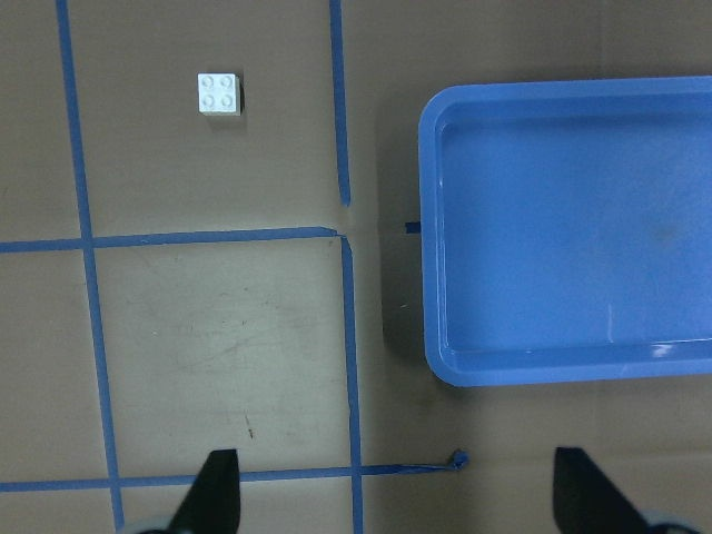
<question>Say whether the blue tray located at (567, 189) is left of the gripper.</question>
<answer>Nope</answer>
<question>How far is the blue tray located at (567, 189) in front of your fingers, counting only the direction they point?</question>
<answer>33.3 centimeters</answer>
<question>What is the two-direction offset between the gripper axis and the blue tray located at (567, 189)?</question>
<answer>17.9 centimeters right / 9.4 centimeters up</answer>
